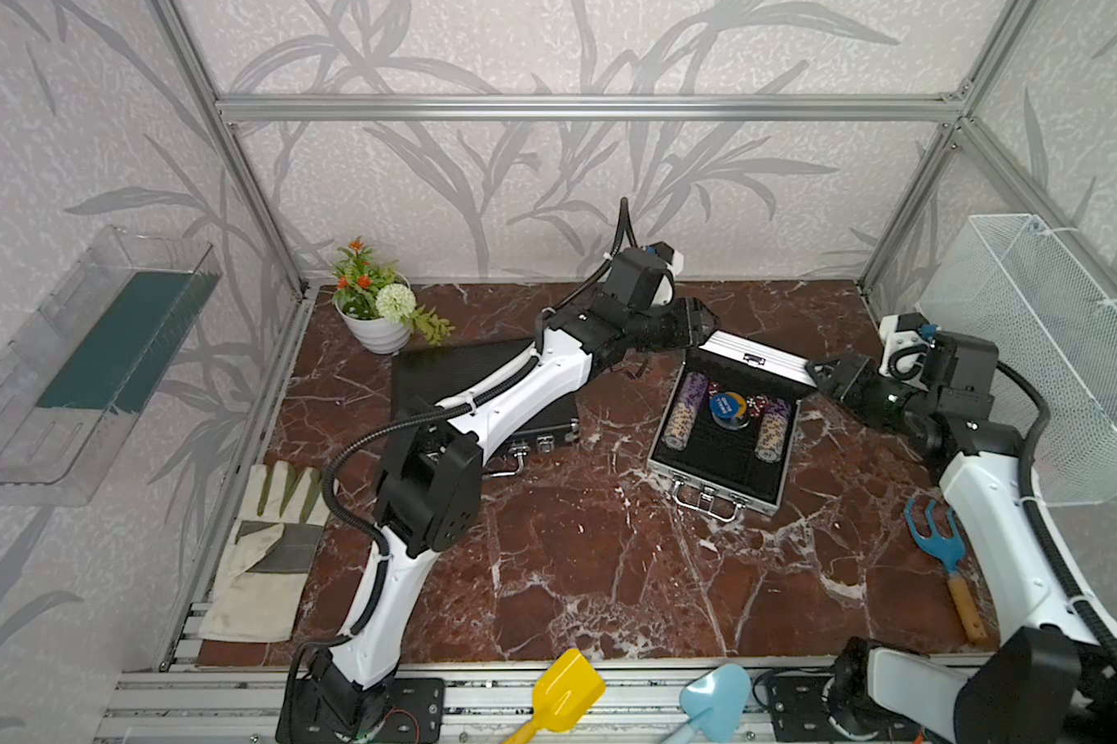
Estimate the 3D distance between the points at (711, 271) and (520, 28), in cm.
62.2
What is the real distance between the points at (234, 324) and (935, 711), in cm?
110.5
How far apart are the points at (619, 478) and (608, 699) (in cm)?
30.7
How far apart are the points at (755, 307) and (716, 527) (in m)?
0.47
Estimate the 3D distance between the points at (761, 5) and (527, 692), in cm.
99.4
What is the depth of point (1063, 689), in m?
0.39
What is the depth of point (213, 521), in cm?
96.3
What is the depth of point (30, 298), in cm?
65.3
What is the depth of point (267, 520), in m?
0.90
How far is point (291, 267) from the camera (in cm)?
121.1
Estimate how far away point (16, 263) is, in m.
0.63
